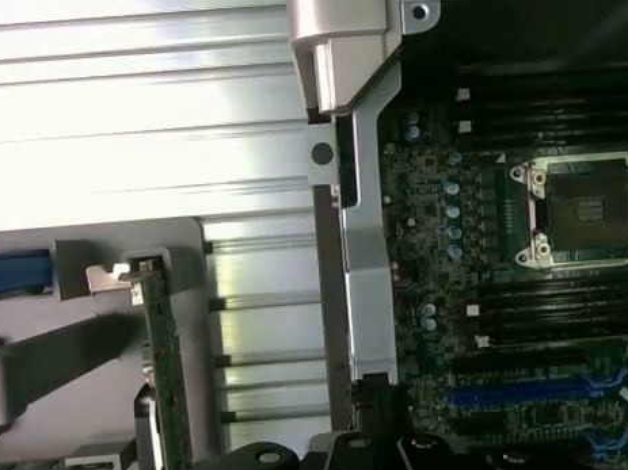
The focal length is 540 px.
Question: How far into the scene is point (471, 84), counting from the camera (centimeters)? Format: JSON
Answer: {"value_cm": 33.6}

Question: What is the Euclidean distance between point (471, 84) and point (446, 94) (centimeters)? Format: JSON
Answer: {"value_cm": 1.6}

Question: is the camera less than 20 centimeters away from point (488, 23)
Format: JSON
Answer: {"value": false}

